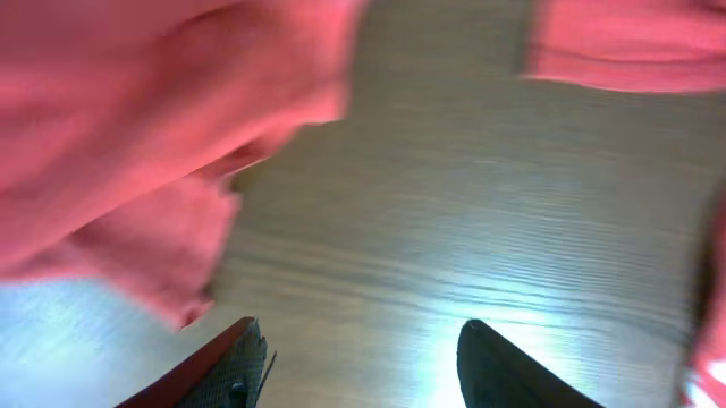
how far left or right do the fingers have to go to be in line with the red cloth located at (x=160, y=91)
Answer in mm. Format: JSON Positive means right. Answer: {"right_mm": -105}
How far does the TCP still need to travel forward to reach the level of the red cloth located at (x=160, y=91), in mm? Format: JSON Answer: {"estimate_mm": 126}
